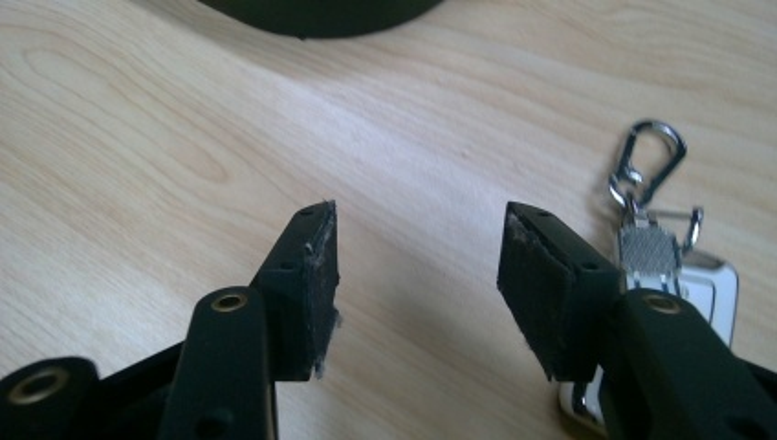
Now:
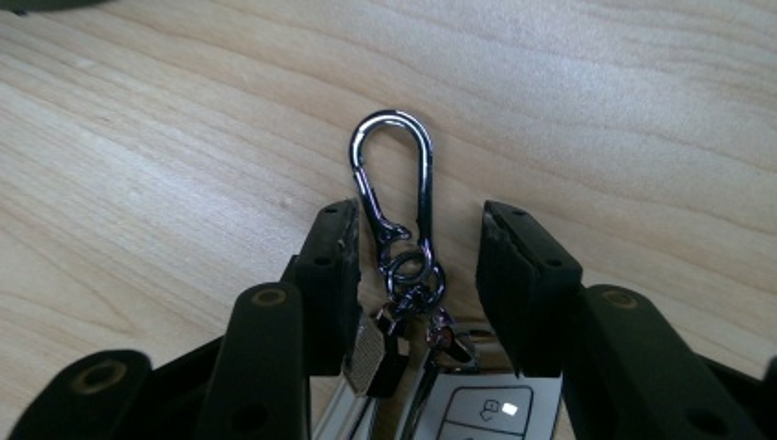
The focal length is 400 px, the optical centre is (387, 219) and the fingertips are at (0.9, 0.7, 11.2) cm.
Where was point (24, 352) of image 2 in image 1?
[221, 255]
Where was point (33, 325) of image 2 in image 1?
[244, 236]
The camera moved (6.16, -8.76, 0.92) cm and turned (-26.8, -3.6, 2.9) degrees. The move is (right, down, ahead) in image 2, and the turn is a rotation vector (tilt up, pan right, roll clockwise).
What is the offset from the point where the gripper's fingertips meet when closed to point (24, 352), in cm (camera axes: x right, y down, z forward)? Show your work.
In image 1: (221, 255)
Lens distortion: small
With the camera's turn undone = (221, 255) rotated by (26.8, 3.6, -2.9) degrees = (238, 70)
Shift in y = 70 − 352 = -282 px
Pixels from centre = 70 − 219 = -149 px
Depth = (focal length × move down − pixels from centre × move ahead) ÷ shift = (400 × (-8.76) − (-149) × 0.92) ÷ (-282) = (-3504 − (-137.08)) ÷ (-282) = -3366.92 ÷ (-282) = 11.9 cm
Right of the camera = (x − centre x) × depth ÷ focal length = (24 − 387) × 11.9 ÷ 400 = -10.8 cm
Down from the camera = (y − centre y) × depth ÷ focal length = (352 − 219) × 11.9 ÷ 400 = 4.0 cm
Offset = (right, down, depth) − fingertips = (-10.8, 4.0, 11.9) − (0.9, 0.7, 11.2) = (-11.7, 3.3, 0.7) cm
Would closing now pinch that exact spot? no
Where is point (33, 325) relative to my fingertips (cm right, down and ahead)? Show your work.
In image 1: (244, 236)
Lens distortion: small
With the camera's turn undone = (244, 236) rotated by (26.8, 3.6, -2.9) degrees = (257, 47)
Shift in y = 47 − 325 = -278 px
Pixels from centre = 47 − 219 = -172 px
Depth = (focal length × move down − pixels from centre × move ahead) ÷ shift = (400 × (-8.76) − (-172) × 0.92) ÷ (-278) = (-3504 − (-158.24)) ÷ (-278) = -3345.76 ÷ (-278) = 12.0 cm
Right of the camera = (x − centre x) × depth ÷ focal length = (33 − 387) × 12.0 ÷ 400 = -10.6 cm
Down from the camera = (y − centre y) × depth ÷ focal length = (325 − 219) × 12.0 ÷ 400 = 3.2 cm
Offset = (right, down, depth) − fingertips = (-10.6, 3.2, 12.0) − (0.9, 0.7, 11.2) = (-11.5, 2.5, 0.8) cm
Would closing now pinch that exact spot? no
